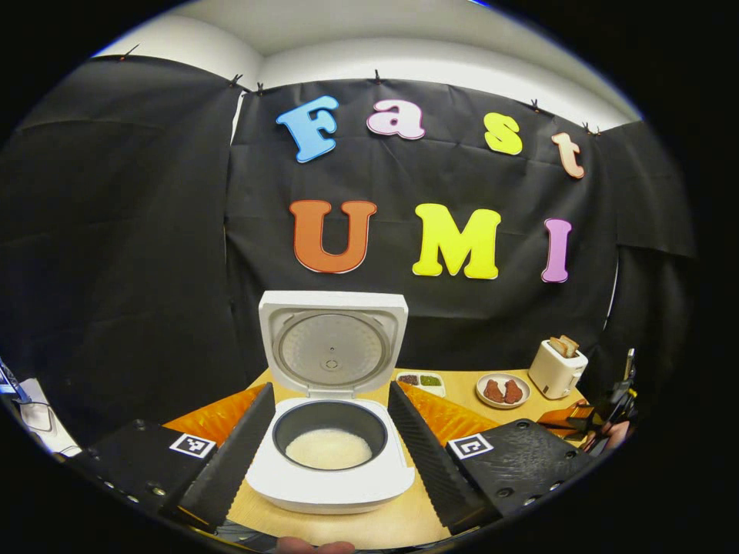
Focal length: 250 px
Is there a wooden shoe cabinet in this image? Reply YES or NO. NO
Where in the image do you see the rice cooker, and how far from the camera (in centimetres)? x=331, y=454, 34 centimeters
